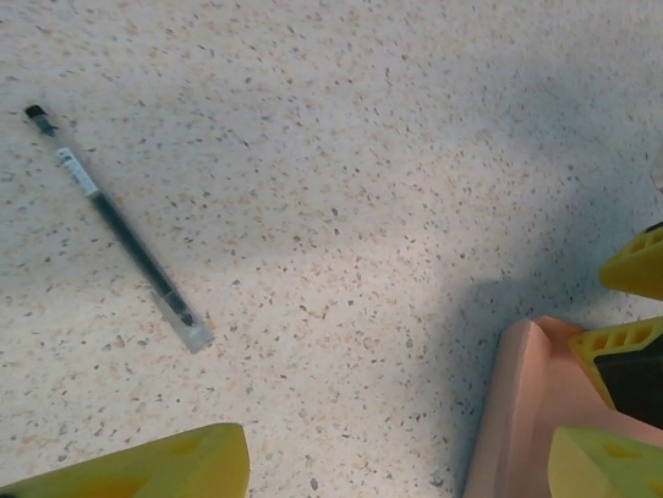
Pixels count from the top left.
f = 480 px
forward gap from fingertips along the approach axis to the thin dark pen at pixel (116,226) (centimeters): 14.3
the thin dark pen at pixel (116,226) L/R of the jaws: left
